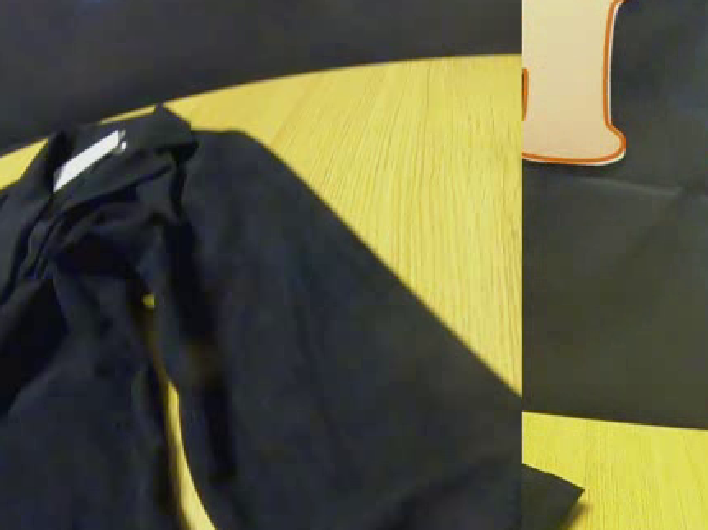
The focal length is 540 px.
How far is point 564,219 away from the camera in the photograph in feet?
1.94

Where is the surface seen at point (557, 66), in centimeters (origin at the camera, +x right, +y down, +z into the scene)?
(21.3, -27.3, 56.3)

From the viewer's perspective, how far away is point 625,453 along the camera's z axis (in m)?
0.48

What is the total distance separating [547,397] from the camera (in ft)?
2.07

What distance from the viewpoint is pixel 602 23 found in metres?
0.53

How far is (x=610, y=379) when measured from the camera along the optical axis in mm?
594

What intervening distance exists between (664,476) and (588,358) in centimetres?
20.1

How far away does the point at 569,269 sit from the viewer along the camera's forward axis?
1.961 feet

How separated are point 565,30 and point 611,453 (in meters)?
0.55

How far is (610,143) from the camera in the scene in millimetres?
554

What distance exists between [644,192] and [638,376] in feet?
0.84

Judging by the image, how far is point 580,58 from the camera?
549mm

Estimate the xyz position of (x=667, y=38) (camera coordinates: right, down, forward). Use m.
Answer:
(0.326, -0.321, 0.504)

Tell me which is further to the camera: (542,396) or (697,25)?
(542,396)

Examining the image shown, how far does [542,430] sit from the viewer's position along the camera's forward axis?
54.4 cm

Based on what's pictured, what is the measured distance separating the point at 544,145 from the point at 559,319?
238 mm

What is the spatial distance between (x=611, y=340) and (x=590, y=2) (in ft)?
1.55

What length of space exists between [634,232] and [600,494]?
33.5cm

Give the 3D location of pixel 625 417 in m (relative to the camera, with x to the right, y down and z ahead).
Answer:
(0.338, 0.212, 0.592)
